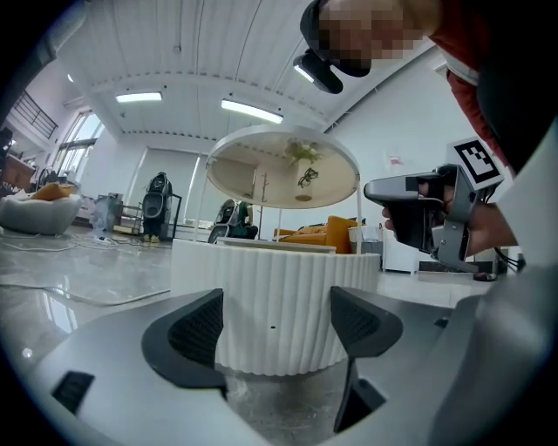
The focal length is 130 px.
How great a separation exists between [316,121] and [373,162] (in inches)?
71.68

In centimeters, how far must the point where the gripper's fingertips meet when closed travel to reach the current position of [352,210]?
197.1

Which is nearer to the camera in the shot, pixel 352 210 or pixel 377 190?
pixel 377 190

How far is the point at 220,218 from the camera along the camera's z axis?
1.749 meters

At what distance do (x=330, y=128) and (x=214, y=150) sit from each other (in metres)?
2.899

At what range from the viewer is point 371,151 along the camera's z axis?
58.36 inches

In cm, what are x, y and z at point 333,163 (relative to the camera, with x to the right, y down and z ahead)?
(16.4, -18.6, 37.3)

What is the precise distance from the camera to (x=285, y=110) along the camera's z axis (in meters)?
2.231

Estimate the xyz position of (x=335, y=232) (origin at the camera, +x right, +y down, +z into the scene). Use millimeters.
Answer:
(584, 96, 1346)

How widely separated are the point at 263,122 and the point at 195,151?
186.2cm

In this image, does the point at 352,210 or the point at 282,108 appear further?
the point at 282,108

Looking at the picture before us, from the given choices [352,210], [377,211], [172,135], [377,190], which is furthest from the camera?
[172,135]

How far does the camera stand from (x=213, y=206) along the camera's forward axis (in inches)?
121.27

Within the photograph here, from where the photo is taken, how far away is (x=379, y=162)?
4.532 ft

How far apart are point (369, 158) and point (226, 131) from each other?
10.882ft

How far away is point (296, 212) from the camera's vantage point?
10.458 ft

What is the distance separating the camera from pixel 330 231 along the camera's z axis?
4.416ft

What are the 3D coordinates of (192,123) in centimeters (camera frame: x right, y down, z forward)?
(-216.9, -246.8, 243.6)

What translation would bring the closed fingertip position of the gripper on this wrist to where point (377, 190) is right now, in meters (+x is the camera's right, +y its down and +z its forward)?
(0.127, -0.099, 0.047)

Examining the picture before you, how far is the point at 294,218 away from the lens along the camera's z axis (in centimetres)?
327.9

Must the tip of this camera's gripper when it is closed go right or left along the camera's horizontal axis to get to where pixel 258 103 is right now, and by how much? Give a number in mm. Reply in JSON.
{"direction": "left", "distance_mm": 440}

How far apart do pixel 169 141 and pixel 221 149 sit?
13.011 feet

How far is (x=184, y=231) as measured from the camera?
256.8 cm

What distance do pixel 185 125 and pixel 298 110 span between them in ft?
9.147

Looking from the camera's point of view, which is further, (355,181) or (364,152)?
(364,152)

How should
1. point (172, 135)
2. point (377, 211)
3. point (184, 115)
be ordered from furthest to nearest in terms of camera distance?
1. point (172, 135)
2. point (184, 115)
3. point (377, 211)
